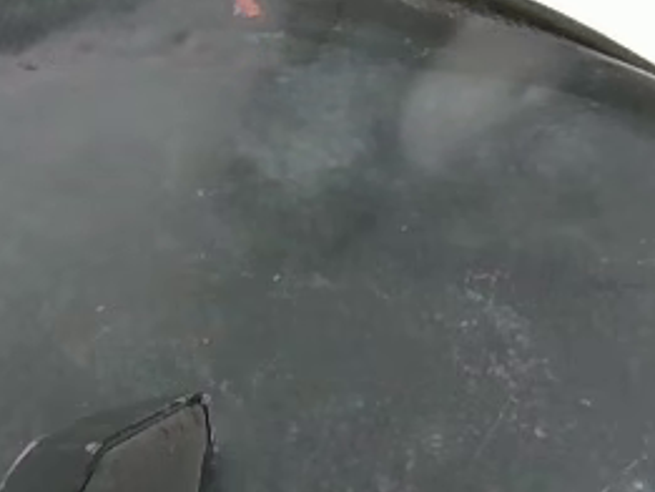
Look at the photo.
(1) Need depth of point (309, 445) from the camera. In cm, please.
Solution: 11.0 centimetres
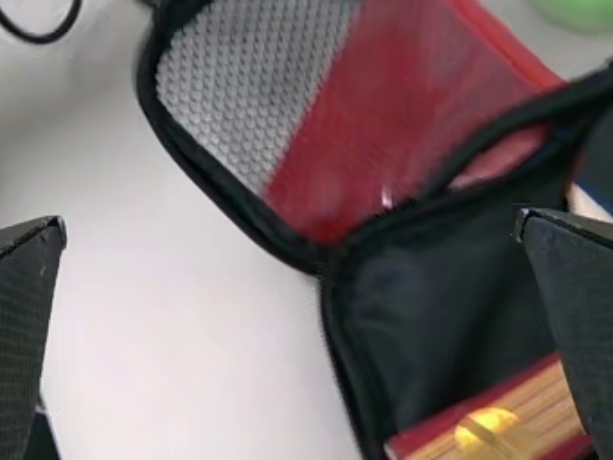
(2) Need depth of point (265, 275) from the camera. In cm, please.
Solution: 26.1 centimetres
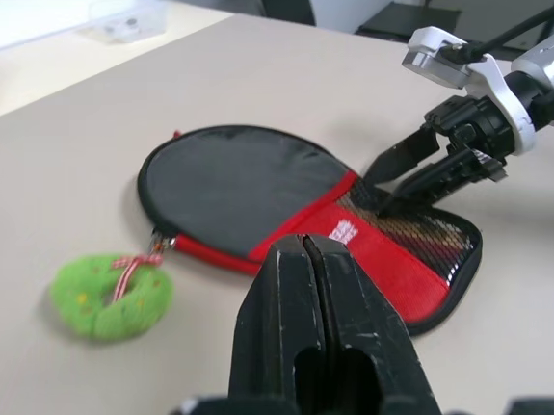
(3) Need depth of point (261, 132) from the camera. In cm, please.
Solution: 38.8 centimetres
